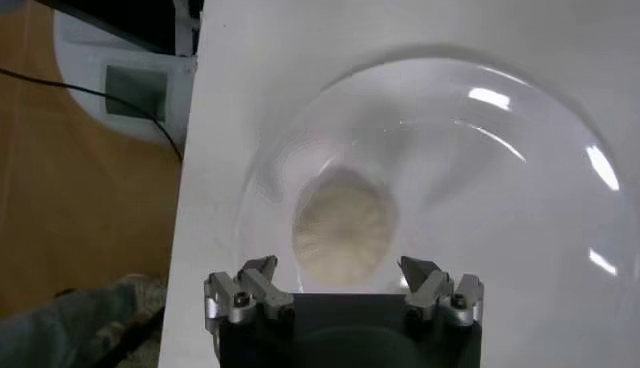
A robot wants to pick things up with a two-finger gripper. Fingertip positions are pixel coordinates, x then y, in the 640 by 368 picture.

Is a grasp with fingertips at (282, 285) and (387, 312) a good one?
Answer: No

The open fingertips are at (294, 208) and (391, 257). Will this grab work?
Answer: Yes

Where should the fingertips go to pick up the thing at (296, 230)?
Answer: [[288, 221], [393, 249]]

